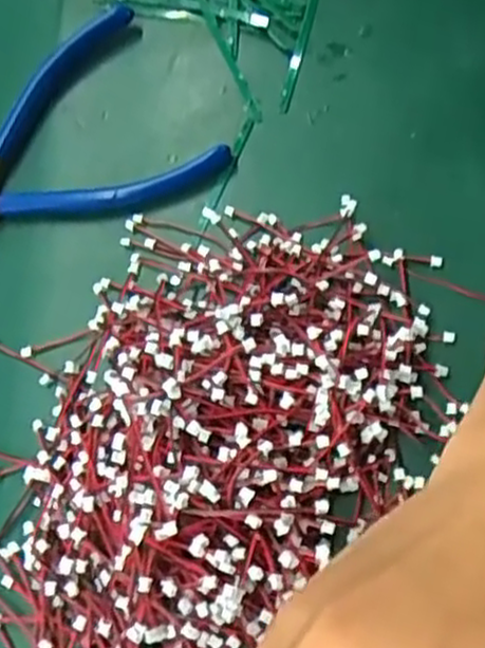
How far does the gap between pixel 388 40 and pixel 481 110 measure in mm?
62

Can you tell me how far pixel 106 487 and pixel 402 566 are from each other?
0.487 feet

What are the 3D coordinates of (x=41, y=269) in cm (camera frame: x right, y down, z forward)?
(-9.0, -2.5, 36.1)

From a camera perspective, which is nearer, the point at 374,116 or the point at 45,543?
the point at 45,543

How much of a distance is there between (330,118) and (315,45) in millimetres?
44

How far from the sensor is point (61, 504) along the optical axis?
1.009 feet

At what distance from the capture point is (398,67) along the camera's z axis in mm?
365

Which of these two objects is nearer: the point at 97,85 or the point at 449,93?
the point at 449,93

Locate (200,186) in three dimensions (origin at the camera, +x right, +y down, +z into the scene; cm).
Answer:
(-1.9, -6.4, 36.0)

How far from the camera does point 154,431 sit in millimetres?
288

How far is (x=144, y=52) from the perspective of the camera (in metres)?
0.399

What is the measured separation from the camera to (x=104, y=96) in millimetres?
389

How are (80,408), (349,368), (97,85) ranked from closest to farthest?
(349,368)
(80,408)
(97,85)

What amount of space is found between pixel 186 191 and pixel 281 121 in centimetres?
5.8

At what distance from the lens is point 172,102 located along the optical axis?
0.384 metres

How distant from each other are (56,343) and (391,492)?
0.157 metres

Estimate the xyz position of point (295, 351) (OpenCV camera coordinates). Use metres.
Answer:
(0.020, 0.010, 0.289)

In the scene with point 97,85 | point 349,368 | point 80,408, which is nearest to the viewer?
point 349,368

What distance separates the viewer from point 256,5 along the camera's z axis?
0.385 m

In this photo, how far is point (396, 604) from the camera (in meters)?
0.168

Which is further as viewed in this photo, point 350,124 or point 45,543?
point 350,124

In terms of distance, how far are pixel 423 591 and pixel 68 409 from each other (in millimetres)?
198

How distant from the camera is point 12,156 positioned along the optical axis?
37.5cm
